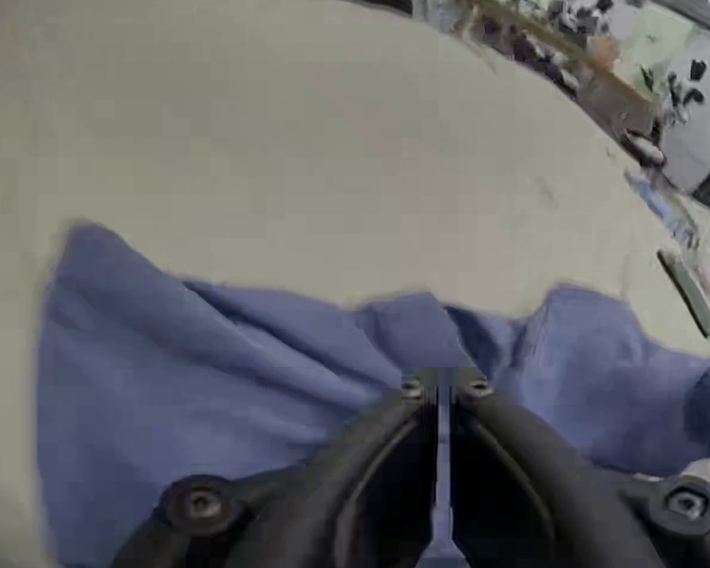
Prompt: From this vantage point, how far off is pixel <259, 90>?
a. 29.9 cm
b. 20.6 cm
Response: a. 29.9 cm

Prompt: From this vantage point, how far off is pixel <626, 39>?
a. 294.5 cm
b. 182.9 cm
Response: a. 294.5 cm

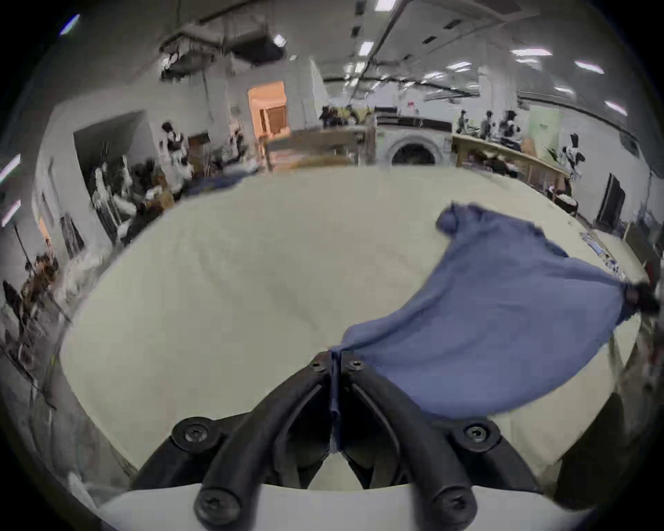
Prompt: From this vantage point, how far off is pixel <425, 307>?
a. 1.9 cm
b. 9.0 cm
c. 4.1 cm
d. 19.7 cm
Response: d. 19.7 cm

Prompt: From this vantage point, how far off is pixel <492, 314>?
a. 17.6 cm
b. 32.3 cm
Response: a. 17.6 cm

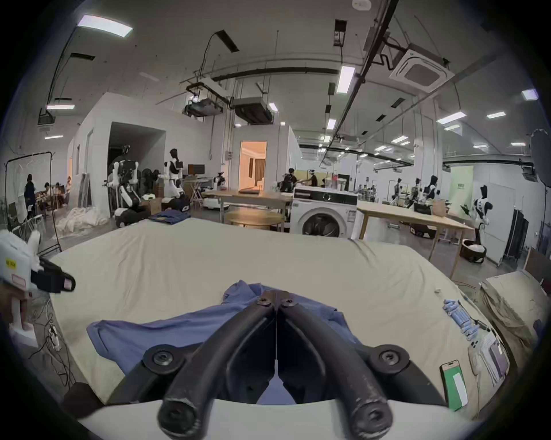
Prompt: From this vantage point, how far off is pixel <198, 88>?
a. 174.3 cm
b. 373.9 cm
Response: b. 373.9 cm

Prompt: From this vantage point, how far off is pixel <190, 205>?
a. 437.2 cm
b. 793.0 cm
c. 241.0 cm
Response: a. 437.2 cm

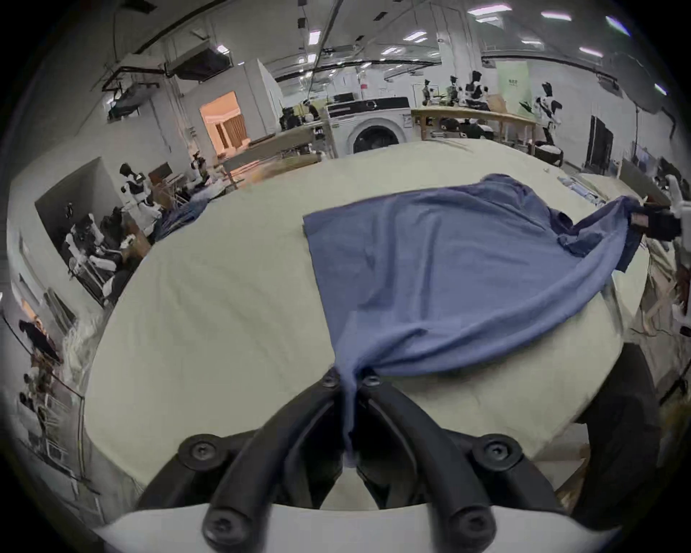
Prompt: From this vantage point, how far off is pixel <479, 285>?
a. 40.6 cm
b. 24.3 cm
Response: b. 24.3 cm

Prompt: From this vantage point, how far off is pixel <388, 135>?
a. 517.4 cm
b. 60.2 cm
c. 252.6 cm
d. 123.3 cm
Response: d. 123.3 cm

